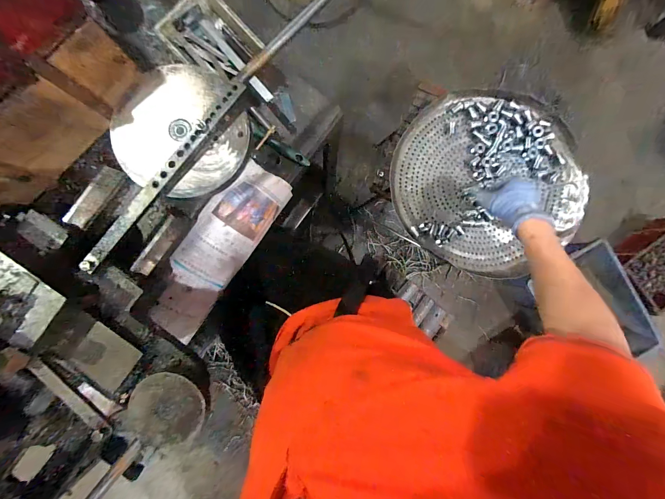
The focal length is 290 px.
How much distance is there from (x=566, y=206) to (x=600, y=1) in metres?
1.221

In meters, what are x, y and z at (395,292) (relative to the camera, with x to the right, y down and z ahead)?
(0.146, 0.100, 0.682)

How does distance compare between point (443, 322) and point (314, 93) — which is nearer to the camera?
point (314, 93)

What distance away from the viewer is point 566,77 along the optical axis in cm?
138.4

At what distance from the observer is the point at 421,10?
140.4 centimetres

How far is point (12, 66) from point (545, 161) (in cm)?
93.5

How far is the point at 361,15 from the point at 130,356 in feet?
5.275

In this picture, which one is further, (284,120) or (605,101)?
(605,101)

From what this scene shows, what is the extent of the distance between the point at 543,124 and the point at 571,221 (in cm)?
20.9

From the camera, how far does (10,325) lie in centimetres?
34.4

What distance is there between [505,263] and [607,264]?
2.832ft

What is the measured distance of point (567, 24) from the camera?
50.10 inches

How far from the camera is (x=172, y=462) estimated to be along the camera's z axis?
3.957 feet

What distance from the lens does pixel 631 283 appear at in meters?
1.123

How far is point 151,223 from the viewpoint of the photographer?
1.468 ft

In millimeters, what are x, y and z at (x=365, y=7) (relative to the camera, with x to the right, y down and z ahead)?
(151, -1106, 1331)

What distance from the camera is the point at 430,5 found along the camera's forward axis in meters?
1.395

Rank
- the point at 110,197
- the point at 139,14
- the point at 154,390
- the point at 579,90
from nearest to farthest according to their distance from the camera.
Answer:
the point at 154,390, the point at 110,197, the point at 139,14, the point at 579,90

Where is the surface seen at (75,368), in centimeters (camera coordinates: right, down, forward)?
(-35.4, 16.5, 40.2)

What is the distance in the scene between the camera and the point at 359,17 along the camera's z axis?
1.351m

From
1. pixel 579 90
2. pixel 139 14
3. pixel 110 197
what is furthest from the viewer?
pixel 579 90

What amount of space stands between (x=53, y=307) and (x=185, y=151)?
253 millimetres
